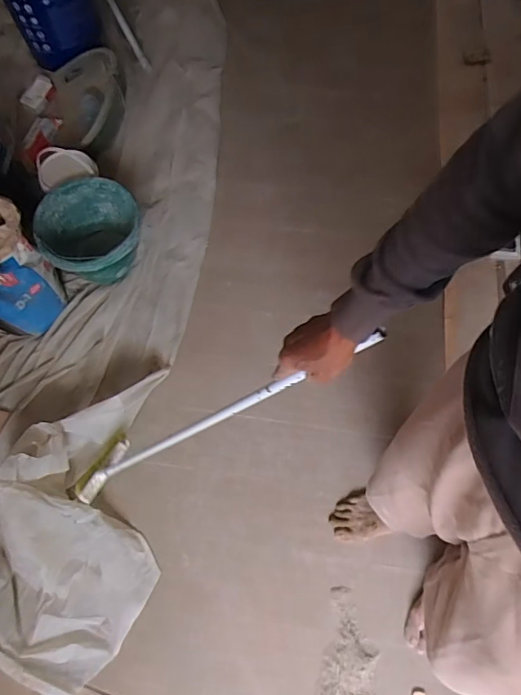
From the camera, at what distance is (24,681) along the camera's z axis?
96.5cm

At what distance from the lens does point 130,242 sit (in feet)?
3.912

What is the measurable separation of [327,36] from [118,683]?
6.048ft

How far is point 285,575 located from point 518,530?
2.714 feet

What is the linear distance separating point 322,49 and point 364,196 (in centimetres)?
51.4

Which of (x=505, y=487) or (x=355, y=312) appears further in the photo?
(x=355, y=312)

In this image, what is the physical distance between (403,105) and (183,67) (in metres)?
0.762

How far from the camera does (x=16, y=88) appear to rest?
5.411 ft

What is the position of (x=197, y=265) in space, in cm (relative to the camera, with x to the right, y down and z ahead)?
(-18.3, -23.8, 137.5)

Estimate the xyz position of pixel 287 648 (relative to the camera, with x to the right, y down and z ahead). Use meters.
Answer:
(0.056, 0.637, 1.006)

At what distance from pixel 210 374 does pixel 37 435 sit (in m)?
0.417

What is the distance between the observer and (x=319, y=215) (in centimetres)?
142.4

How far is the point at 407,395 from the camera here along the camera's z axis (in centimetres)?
124.8

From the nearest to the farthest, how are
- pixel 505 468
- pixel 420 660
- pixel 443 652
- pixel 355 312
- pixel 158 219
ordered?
1. pixel 505 468
2. pixel 355 312
3. pixel 443 652
4. pixel 420 660
5. pixel 158 219

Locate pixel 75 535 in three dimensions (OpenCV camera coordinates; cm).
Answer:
(-40.7, 41.3, 104.6)

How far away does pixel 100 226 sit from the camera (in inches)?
53.42

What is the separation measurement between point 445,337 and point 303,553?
0.648m

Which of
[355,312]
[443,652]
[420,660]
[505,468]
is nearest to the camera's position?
[505,468]

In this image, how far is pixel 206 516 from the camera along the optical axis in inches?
43.54

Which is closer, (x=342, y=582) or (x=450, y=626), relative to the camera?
(x=450, y=626)

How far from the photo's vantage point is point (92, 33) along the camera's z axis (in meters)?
1.532

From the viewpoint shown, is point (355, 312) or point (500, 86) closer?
point (355, 312)

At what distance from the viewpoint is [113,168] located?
1.435 m
